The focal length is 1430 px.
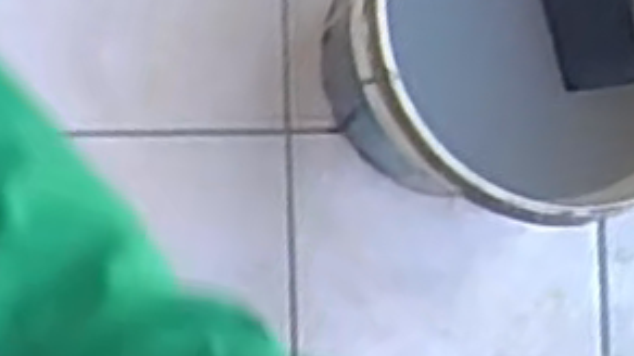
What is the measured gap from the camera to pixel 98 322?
12.52 inches

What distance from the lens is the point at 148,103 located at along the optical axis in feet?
4.53

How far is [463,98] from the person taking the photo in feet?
3.83

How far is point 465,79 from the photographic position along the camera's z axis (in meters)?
1.16

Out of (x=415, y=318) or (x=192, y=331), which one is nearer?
(x=192, y=331)

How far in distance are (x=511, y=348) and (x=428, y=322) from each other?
8.7 cm

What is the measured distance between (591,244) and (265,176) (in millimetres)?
325

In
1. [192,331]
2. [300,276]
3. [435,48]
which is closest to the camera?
[192,331]

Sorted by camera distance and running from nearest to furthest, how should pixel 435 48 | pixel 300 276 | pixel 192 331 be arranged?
1. pixel 192 331
2. pixel 435 48
3. pixel 300 276

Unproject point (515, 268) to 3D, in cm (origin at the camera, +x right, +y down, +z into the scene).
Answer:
(19.5, 8.9, 143.4)

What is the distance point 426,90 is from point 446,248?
0.30 m

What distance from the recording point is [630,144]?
1202 millimetres

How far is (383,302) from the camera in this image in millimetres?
1409

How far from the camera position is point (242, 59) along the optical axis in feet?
4.53

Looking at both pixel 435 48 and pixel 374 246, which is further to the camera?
pixel 374 246

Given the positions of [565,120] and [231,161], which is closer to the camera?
[565,120]

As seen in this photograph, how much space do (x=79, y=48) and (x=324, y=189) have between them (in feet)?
0.90

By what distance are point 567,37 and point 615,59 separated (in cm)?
4.1

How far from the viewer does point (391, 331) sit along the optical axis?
1412 millimetres

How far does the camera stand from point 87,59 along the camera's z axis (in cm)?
138.1

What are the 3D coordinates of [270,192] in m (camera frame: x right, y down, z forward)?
(-0.045, 0.013, 1.371)

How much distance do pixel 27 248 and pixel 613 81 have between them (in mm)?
904

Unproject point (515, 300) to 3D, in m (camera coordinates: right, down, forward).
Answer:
(0.195, 0.121, 1.438)
